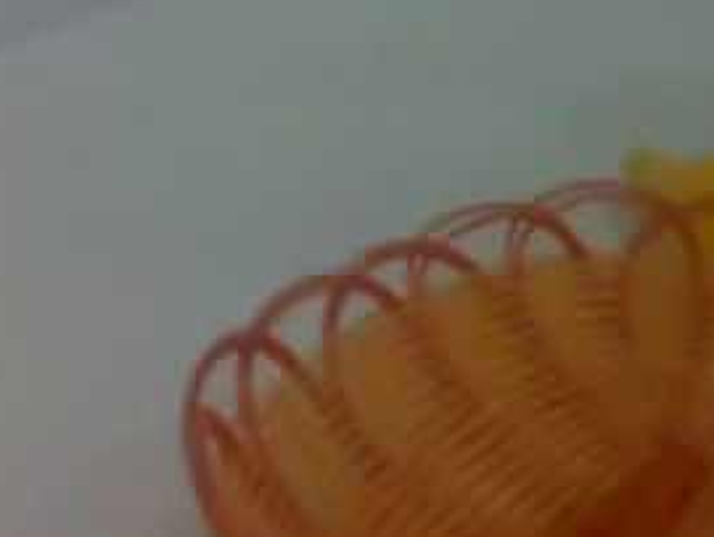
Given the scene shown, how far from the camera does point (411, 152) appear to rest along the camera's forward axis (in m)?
0.565

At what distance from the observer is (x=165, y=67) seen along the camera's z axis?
643mm

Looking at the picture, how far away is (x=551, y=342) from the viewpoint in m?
0.358

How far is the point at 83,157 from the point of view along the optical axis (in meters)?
0.564

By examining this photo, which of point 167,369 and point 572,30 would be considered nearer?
point 167,369

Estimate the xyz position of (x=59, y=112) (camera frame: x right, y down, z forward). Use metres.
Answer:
(-0.110, -0.058, 0.603)

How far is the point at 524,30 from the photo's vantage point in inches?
26.95

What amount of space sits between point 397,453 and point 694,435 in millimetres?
70

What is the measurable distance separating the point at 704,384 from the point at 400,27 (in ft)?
1.181

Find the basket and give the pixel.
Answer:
[239, 400]

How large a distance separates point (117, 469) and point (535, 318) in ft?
0.355

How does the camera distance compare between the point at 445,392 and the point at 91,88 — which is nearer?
the point at 445,392

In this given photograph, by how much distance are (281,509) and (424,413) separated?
0.146 ft

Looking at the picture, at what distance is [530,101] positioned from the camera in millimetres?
606

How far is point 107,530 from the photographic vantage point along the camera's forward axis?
1.214 feet

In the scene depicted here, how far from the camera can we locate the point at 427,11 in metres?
0.708

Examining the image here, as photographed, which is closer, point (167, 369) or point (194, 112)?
point (167, 369)

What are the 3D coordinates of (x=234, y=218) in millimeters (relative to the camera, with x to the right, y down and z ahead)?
(-39, -16, 518)
